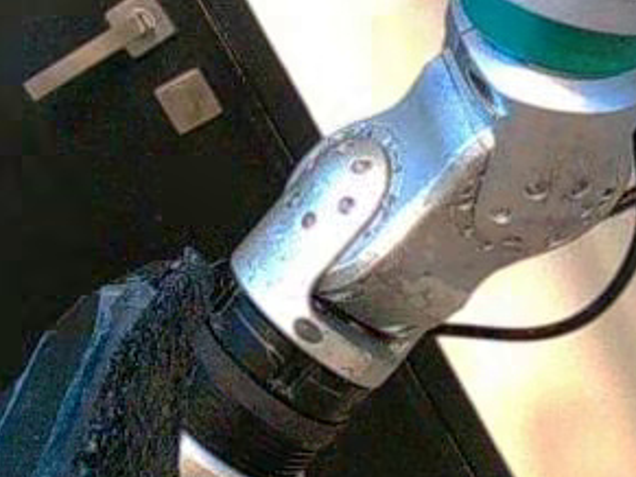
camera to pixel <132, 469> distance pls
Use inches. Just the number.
3.5

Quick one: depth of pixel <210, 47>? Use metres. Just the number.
0.859

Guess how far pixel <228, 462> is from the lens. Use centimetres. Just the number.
25.3

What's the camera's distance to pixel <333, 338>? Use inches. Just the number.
9.0

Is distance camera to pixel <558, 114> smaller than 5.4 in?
no

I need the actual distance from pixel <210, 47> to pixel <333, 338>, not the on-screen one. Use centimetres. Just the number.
67.3

